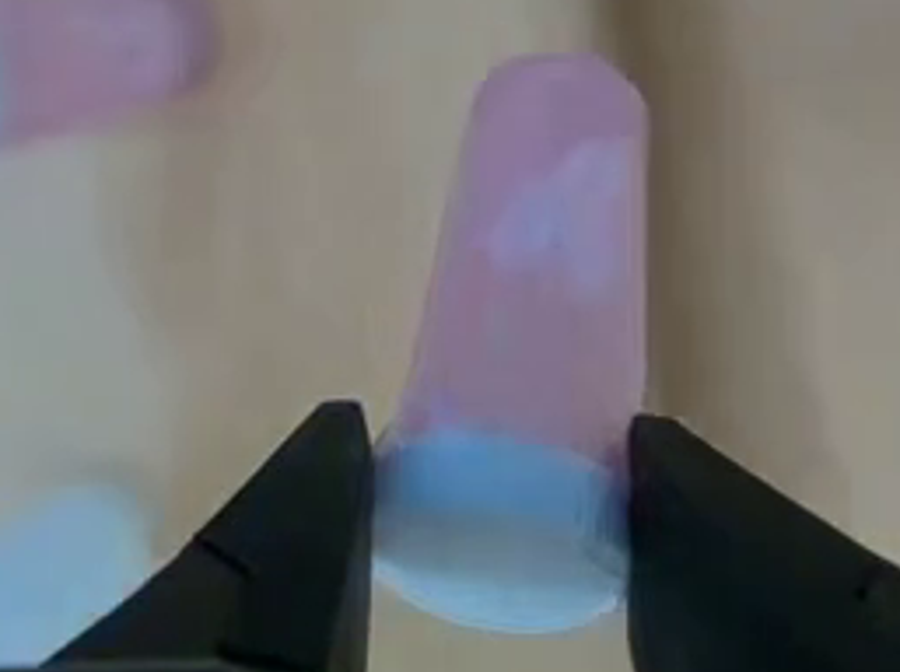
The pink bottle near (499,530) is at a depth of 3.7in.
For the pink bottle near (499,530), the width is 0.8in.
